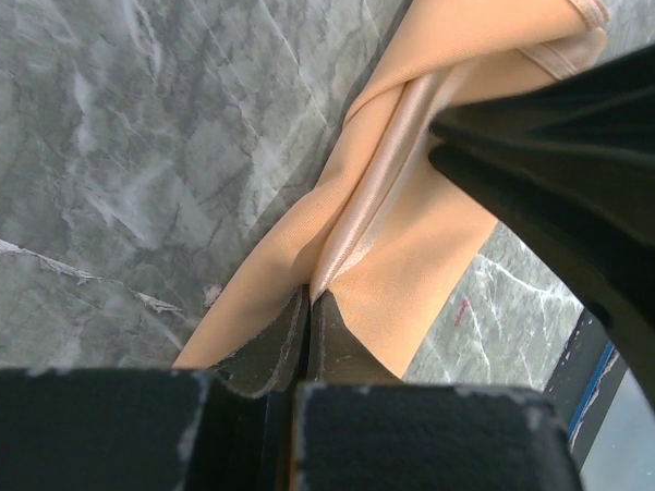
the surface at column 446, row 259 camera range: 0.169 meters
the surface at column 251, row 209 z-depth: 0.137 meters
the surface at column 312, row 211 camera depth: 0.134 meters
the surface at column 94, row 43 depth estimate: 0.104 meters
